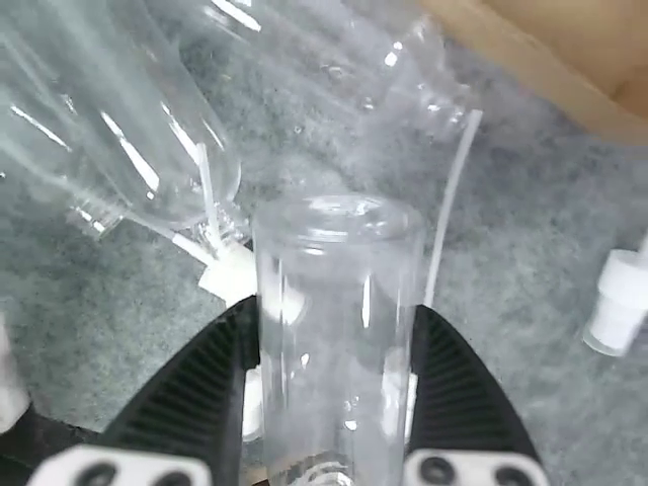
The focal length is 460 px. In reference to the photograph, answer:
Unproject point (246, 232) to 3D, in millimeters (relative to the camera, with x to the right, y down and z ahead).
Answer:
(-31, -4, 194)

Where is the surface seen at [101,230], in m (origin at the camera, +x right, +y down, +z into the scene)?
(-0.095, -0.005, 0.201)

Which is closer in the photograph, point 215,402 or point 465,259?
point 215,402

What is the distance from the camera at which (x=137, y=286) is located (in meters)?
0.210

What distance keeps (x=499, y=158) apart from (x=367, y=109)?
0.183ft

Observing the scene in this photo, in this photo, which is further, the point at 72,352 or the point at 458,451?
the point at 72,352

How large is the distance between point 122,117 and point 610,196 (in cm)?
19.7

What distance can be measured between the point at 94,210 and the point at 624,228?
22.1 cm

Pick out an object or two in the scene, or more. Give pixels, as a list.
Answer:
- clear held bottle (340,295)

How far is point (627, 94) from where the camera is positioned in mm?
167

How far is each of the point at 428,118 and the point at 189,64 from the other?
0.094 m

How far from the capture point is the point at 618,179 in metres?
0.182

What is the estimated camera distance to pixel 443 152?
0.601ft

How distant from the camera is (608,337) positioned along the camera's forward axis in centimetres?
19.0

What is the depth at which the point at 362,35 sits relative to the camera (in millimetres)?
168

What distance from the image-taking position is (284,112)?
18.1 centimetres

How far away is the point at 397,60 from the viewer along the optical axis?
17.1 cm
